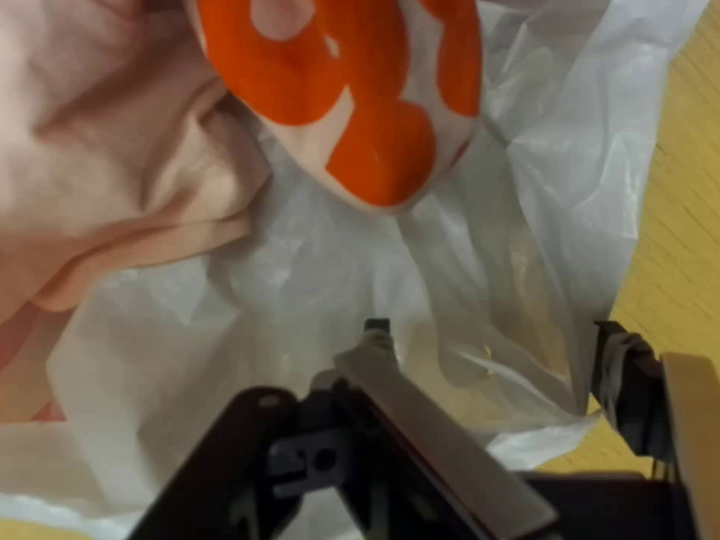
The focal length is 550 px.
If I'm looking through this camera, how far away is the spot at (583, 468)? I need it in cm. 27.4
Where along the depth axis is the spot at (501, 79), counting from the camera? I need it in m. 0.159
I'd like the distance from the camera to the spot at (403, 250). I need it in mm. 166
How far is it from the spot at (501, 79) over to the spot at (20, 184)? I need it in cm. 12.5
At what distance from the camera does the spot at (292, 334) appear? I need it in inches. 6.6
